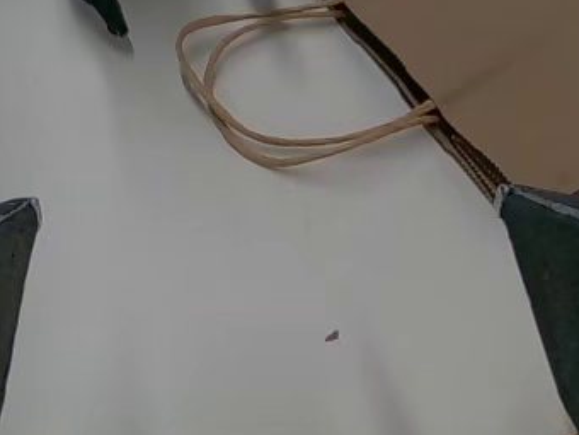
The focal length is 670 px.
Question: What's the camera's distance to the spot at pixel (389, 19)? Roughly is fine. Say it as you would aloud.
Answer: two hundred ninety-eight millimetres

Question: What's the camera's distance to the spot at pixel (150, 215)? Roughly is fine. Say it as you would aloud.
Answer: two hundred thirty-nine millimetres

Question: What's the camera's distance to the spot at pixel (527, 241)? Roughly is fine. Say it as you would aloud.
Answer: one hundred two millimetres

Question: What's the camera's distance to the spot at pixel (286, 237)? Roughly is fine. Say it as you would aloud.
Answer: two hundred forty-five millimetres

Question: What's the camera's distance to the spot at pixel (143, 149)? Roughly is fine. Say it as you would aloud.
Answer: two hundred fifty-three millimetres

